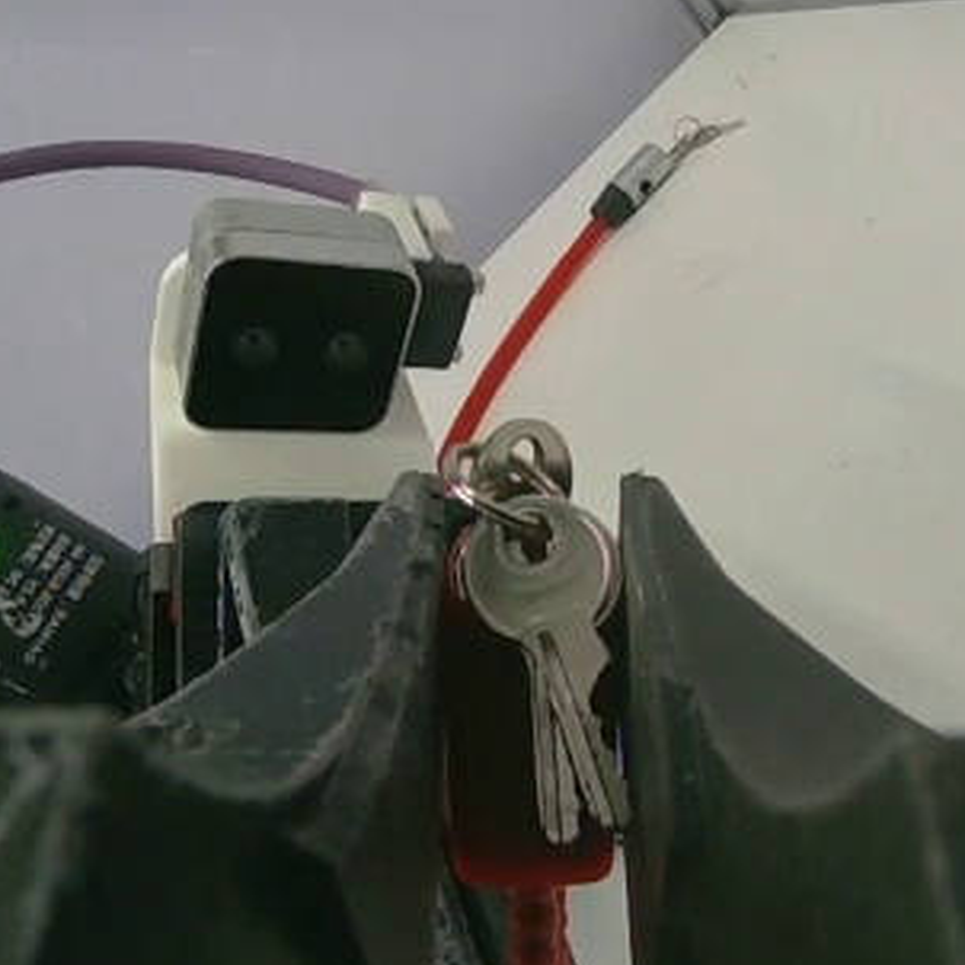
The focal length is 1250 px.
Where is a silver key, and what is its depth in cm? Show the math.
Location: (551, 599)
Endpoints: (520, 495), (612, 825)
Apparent size = sqrt((612 - 520)^2 + (825 - 495)^2) = 343 px
Actual size: about 3.2 cm
Distance = focal length * actual size / apparent size = 1250 * 3.2 / 343 = 11.7 cm
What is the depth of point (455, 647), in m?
0.12
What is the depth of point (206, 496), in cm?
23.9
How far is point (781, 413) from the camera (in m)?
0.56
